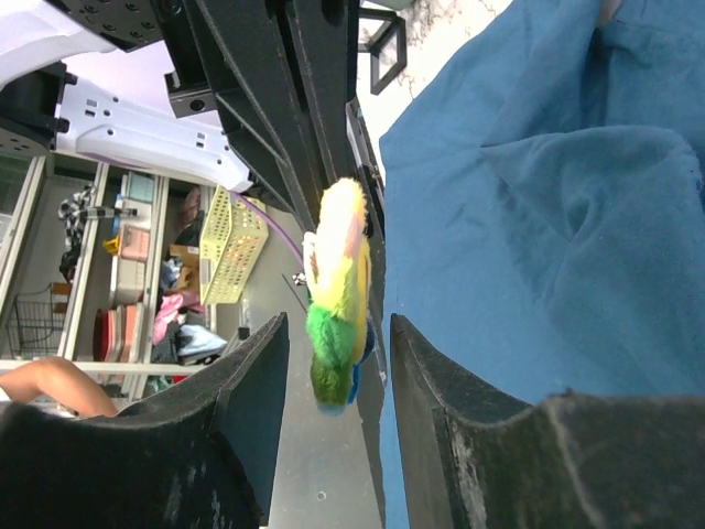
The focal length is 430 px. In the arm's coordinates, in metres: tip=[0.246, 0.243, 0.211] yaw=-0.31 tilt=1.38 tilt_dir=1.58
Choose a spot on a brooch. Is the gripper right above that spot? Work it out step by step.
Brooch: pixel (336, 287)
Going straight down, the gripper lands at: (603, 351)
Gap right in the picture: about 0.042 m (as if seen from straight overhead; perspective puts the point's pixel left of the landing spot)
Gap up in the picture: about -0.001 m
Picture right, in the arm's axes = (cos(yaw), sin(yaw)) = (cos(-0.31), sin(-0.31)) = (0.952, -0.305)
Picture up, in the arm's axes = (-sin(yaw), cos(yaw)) = (0.305, 0.952)
Move = gap right * picture right + gap up * picture up = 0.042 * (0.952, -0.305) + (-0.001) * (0.305, 0.952) = (0.040, -0.014) m
New position = tip + move = (0.246, 0.243) + (0.040, -0.014) = (0.286, 0.229) m
Distance to move = sqrt(0.040^2 + (-0.014)^2) = 0.042 m
Lined up (within 0.02 m)? 0.042 >= 0.02, so no
